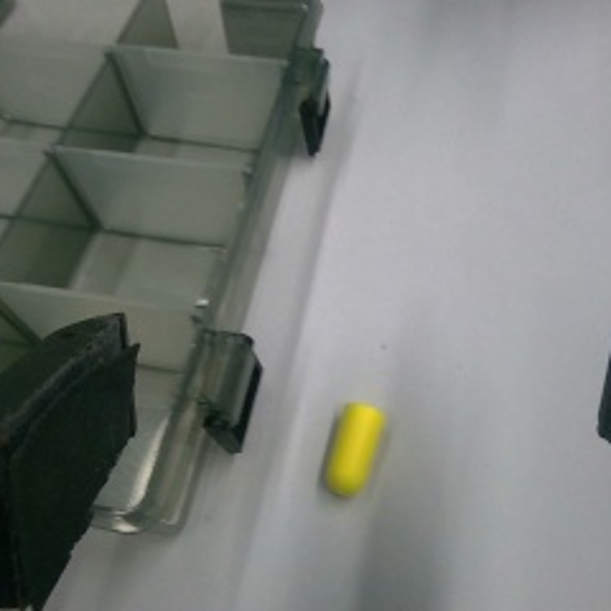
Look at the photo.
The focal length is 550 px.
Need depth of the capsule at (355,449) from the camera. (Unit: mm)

approximately 154 millimetres

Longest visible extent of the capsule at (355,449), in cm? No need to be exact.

approximately 3 centimetres

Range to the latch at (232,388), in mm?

approximately 143 millimetres

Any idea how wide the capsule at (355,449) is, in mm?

approximately 14 millimetres

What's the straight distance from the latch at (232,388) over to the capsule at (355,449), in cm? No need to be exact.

approximately 4 centimetres

